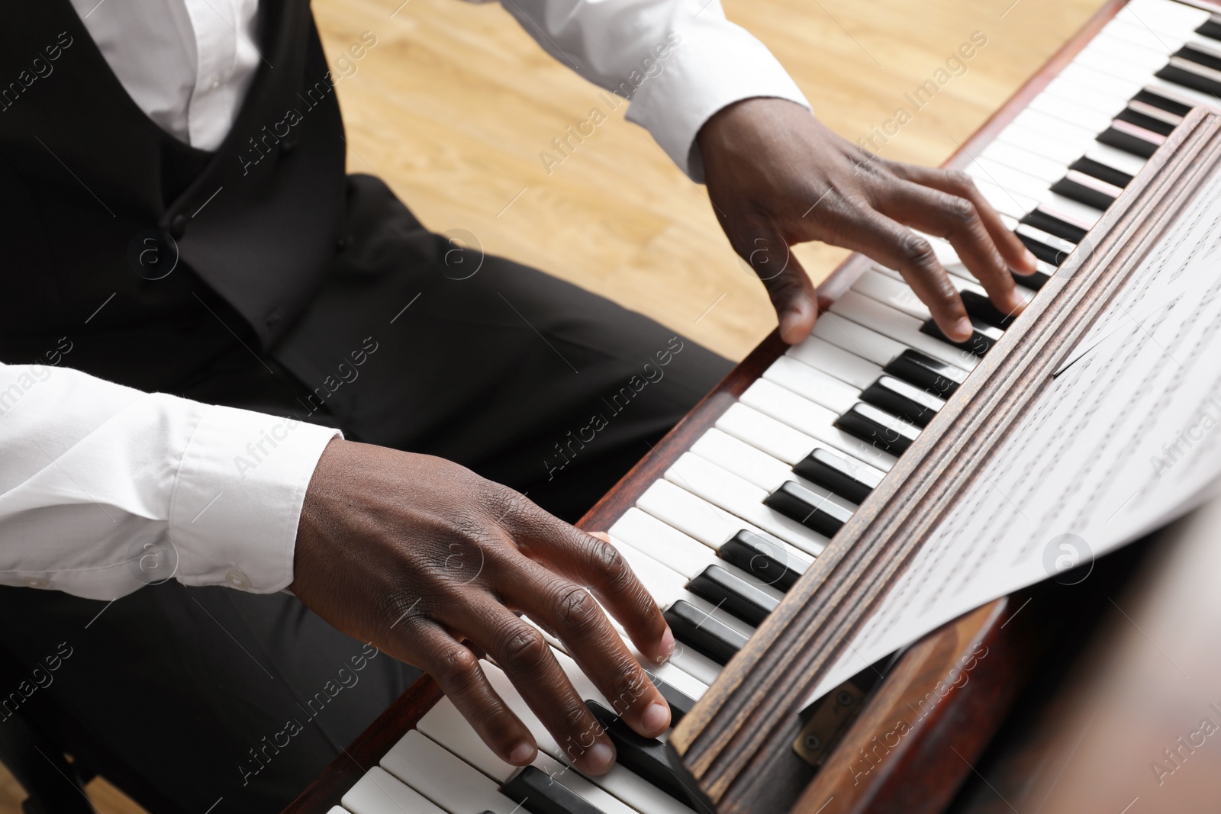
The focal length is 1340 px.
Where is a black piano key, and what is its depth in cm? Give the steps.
Position in the image: (640, 753)
Edges: (586, 701), (687, 802)
Size in the image = sqrt((687 - 586)^2 + (802 - 701)^2) = 143 px
Real size ≈ 7.7 cm
Distance = focal length * real size / size in the image = 1340 * 7.7 / 143 = 72.2 cm
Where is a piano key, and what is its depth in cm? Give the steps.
Position in the image: (740, 500)
Edges: (674, 461), (823, 548)
Size in the image = sqrt((823 - 674)^2 + (548 - 461)^2) = 173 px
Real size ≈ 10.9 cm
Distance = focal length * real size / size in the image = 1340 * 10.9 / 173 = 84.4 cm
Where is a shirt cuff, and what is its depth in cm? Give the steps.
Position in the image: (242, 500)
Edges: (215, 582), (269, 416)
Size in the image = sqrt((269 - 215)^2 + (582 - 416)^2) = 175 px
Real size ≈ 10.0 cm
Distance = focal length * real size / size in the image = 1340 * 10.0 / 175 = 76.6 cm
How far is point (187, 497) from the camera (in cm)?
76.5
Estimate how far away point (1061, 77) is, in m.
1.122
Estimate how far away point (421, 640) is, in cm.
72.3
